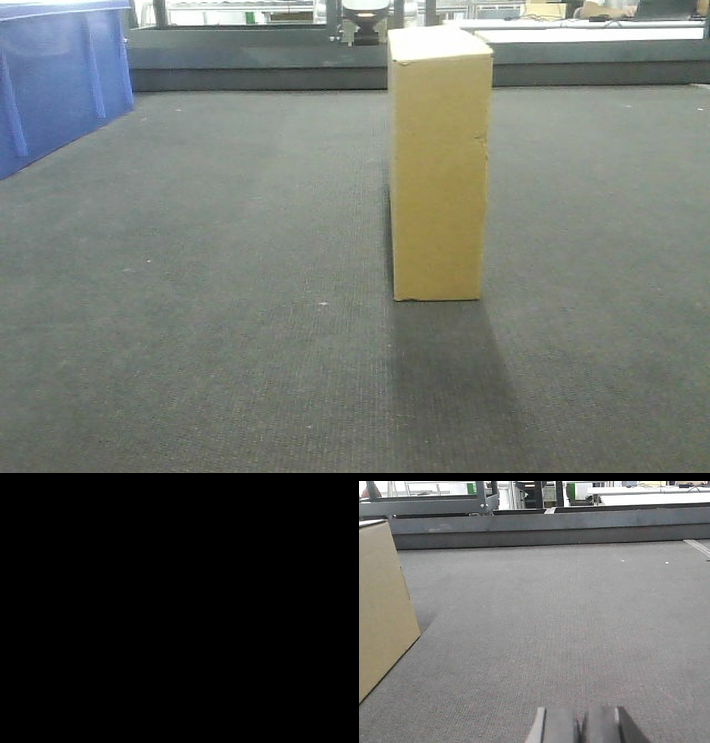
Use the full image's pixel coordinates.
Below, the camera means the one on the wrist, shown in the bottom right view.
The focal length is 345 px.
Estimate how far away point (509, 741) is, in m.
0.300
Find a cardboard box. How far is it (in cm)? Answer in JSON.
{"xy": [378, 614], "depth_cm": 39.8}
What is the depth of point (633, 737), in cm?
9.4
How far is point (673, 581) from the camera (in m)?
0.650
